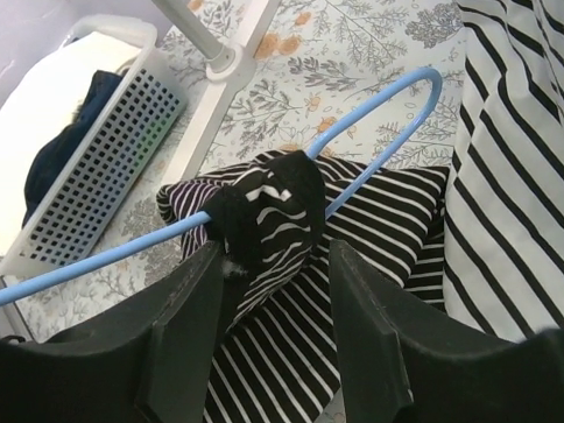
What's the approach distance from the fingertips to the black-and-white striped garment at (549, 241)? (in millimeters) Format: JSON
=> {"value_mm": 72}
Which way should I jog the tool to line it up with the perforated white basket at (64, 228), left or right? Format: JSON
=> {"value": "left"}
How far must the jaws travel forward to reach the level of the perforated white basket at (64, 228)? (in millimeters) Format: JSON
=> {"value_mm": 223}
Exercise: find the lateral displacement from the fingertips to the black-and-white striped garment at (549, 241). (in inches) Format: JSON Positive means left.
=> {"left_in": -6.4}
